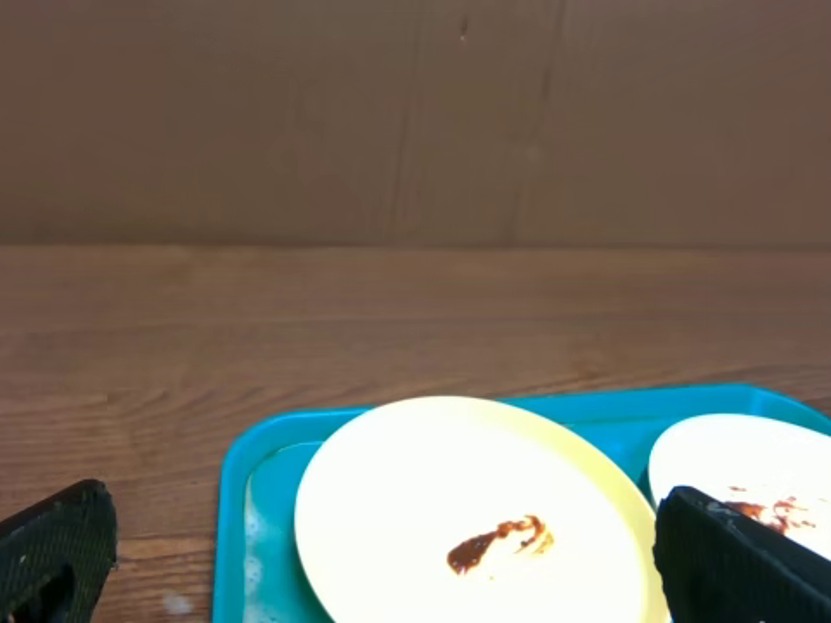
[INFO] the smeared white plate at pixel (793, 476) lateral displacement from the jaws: 0.257m right
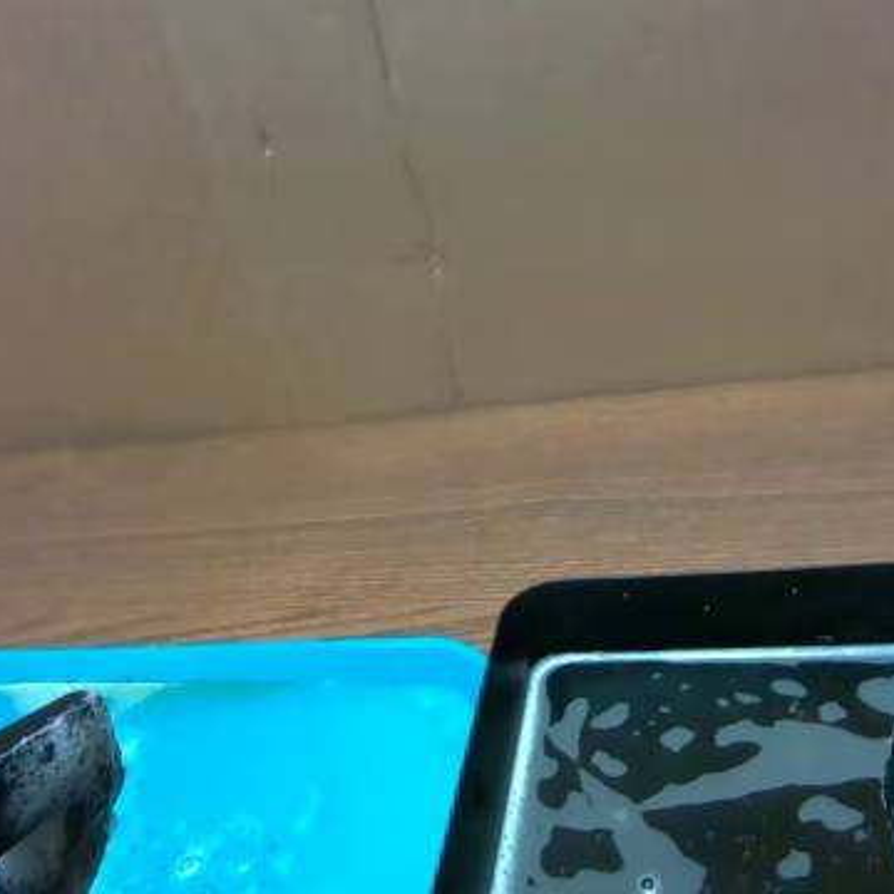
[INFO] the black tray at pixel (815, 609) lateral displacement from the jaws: 0.133m right
